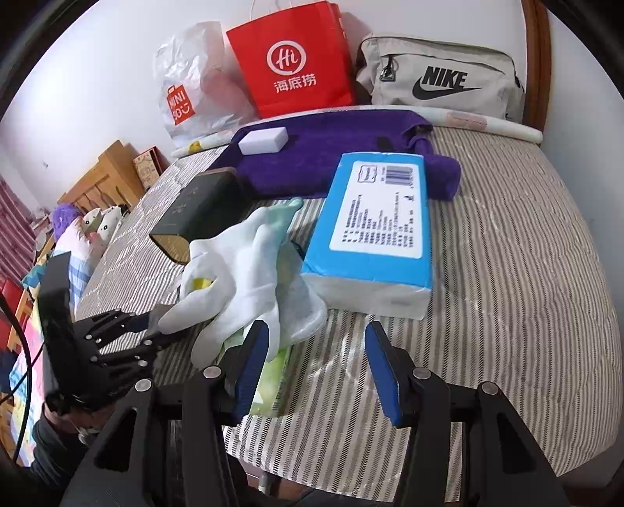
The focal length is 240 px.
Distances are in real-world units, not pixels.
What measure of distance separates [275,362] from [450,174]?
25.5cm

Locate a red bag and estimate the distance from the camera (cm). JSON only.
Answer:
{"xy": [292, 62], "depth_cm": 36.5}

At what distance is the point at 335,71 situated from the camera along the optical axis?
1.221 feet

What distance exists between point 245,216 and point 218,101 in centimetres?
36.1

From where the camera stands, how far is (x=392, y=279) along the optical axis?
0.471 feet

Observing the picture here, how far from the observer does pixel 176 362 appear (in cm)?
20.6

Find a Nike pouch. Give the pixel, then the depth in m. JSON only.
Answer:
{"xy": [441, 81], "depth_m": 0.304}

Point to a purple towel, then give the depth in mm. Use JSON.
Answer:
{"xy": [334, 148], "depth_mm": 354}

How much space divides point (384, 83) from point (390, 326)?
1.464ft

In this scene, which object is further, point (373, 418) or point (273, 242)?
point (273, 242)

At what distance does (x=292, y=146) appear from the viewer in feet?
1.280

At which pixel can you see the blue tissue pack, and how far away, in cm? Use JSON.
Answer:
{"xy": [378, 226], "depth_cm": 16.8}

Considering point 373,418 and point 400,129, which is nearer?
point 373,418

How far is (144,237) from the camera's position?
36.1cm

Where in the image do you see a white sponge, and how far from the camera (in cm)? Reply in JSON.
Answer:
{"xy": [263, 140], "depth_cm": 37.6}

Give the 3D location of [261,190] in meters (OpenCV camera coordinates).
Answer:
(-0.073, -0.100, 0.302)

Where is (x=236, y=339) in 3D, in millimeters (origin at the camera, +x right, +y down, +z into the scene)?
(-61, 57, 171)

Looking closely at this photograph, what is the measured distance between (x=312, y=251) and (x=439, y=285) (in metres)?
0.118

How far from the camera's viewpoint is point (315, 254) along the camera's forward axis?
0.551 ft

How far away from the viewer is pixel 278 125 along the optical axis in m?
0.413

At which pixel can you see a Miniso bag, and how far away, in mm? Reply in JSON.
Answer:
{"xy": [187, 90], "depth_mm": 380}

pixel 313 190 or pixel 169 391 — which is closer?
pixel 169 391

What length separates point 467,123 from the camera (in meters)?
0.322
